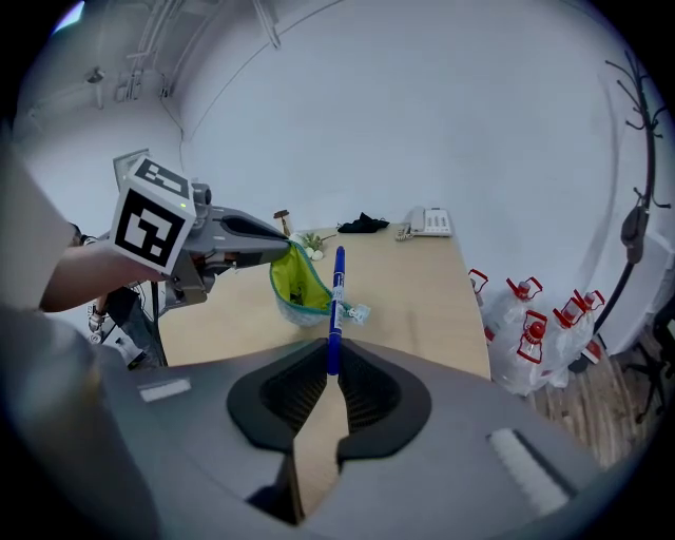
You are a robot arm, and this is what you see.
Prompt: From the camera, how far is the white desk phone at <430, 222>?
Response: 60 centimeters

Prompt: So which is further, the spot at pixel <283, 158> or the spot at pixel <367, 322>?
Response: The spot at pixel <283, 158>

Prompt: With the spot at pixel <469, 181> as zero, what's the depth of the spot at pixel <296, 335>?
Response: -23 centimeters

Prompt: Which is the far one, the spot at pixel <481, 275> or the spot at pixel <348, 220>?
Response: The spot at pixel <348, 220>

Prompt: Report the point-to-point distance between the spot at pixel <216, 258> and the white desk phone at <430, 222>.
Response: 71 centimeters

